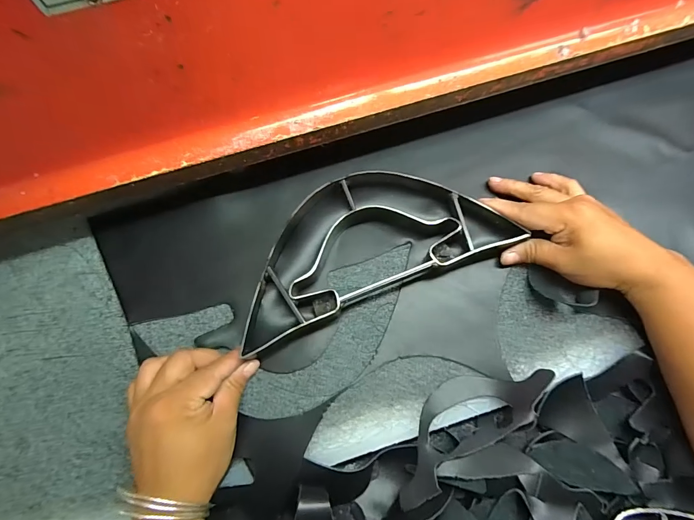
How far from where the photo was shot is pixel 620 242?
11.05 inches

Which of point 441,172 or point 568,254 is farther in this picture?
point 441,172

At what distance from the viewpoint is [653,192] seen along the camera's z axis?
360 mm

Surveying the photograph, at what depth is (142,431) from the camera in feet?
0.864

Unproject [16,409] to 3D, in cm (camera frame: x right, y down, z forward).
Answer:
(-28.3, 12.9, 33.0)

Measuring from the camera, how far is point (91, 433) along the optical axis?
1.059ft

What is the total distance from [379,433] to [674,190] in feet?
1.273

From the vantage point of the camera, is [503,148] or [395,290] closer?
[395,290]

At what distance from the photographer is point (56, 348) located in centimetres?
34.6

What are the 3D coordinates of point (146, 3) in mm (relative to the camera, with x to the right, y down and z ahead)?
(-118, -152, 220)

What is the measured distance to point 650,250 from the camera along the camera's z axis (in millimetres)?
280

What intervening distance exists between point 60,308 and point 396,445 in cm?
33.7

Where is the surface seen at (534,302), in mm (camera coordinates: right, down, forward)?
(180, 41, 336)

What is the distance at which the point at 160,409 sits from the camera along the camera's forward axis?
266 mm

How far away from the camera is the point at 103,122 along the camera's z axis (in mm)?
300

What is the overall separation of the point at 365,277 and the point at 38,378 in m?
0.303

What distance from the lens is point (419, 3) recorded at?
0.879 feet

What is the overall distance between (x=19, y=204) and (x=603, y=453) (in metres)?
0.539

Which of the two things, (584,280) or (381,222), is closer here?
(584,280)

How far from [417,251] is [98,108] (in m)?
0.291

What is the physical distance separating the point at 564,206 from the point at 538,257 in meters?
0.051
